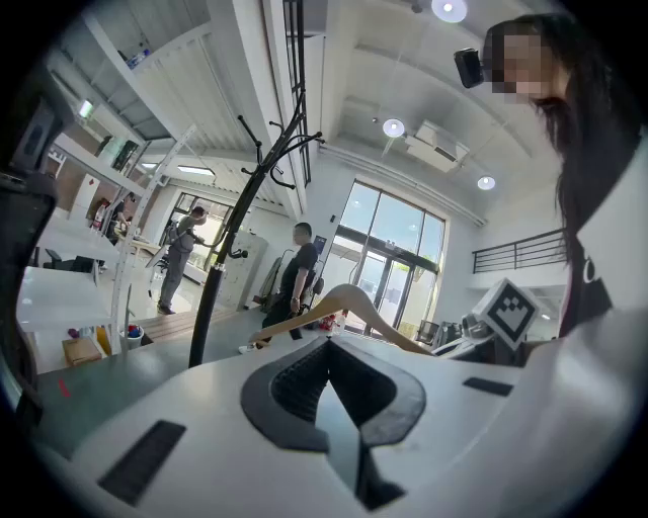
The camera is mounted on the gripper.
Which of the two, the coat rack at (x=215, y=293) or the spot at pixel (x=418, y=167), is further from the camera? Use a full sentence.
Comparing the spot at pixel (x=418, y=167) and the coat rack at (x=215, y=293), the more distant object is the spot at pixel (x=418, y=167).
how far is the coat rack at (x=215, y=293) from the spot at pixel (x=397, y=126) in real life
Use a full sentence.
The straight-line distance between the spot at pixel (x=397, y=126) and the coat rack at (x=215, y=293) is 4.58 metres.
Camera-to-spot at pixel (x=430, y=184) range? Use a full sentence.
The distance between the camera and the spot at pixel (x=430, y=184) comes out to 3.99 metres.
If you measured straight from the spot at pixel (x=439, y=292) to the spot at pixel (x=367, y=230) with a ruler, what would you get? Use a full sentence.
The estimated distance from the spot at pixel (x=367, y=230) to the spot at pixel (x=439, y=292) is 2.91 metres.
Distance from camera to the spot at pixel (x=367, y=230): does it exceed 3 metres? Return a boolean.
true
Which is nearer to the camera, would you say: the spot at pixel (x=397, y=126) or the spot at pixel (x=428, y=199)? Use a full sentence.
Measured from the camera, the closer of the spot at pixel (x=397, y=126) and the spot at pixel (x=428, y=199) is the spot at pixel (x=397, y=126).
What is the depth value of the spot at pixel (x=351, y=270)? Use a full sentence.
The camera is separated from the spot at pixel (x=351, y=270) by 4.06 metres.
